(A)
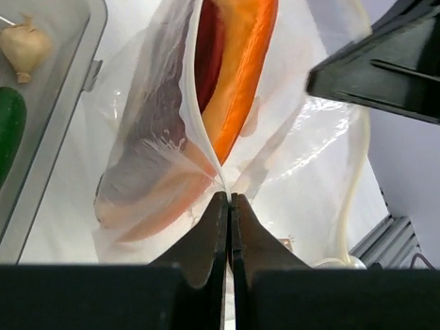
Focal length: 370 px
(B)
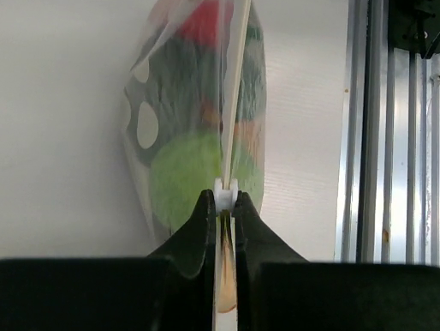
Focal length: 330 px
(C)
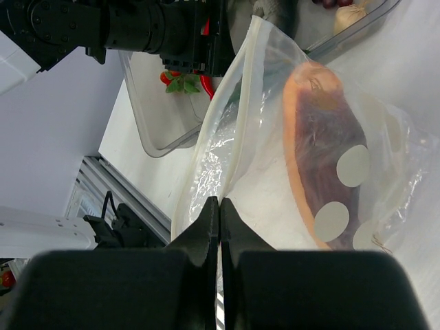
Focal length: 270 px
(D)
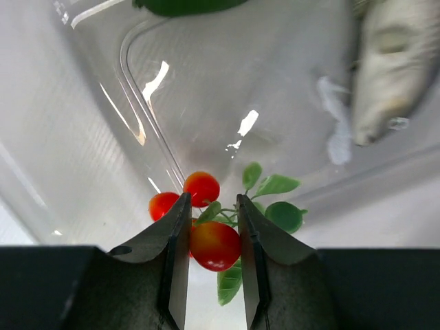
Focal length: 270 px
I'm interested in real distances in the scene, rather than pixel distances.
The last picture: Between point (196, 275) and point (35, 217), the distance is 6.4 inches.
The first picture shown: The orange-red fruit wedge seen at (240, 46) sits 6.6 inches from the camera.
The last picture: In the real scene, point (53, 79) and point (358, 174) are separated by 10.3 inches, point to point.
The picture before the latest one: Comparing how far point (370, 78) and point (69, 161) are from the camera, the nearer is point (370, 78).
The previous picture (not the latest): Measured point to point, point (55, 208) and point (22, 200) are 3.8 inches apart.
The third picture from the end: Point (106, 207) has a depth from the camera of 12.1 inches.
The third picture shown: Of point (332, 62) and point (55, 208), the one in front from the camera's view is point (332, 62).
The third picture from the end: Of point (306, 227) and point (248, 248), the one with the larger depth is point (306, 227).
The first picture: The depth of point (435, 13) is 7.2 inches.
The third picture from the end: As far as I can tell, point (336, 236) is 13.5 inches from the camera.
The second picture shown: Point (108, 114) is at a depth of 12.6 inches.
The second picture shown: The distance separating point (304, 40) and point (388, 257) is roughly 10.0 inches.
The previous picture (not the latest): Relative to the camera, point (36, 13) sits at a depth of 8.4 inches.
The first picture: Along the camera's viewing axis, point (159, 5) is 21.0 inches out.
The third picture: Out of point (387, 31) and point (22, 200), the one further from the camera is point (22, 200).
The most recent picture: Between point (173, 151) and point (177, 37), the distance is 3.4 inches.
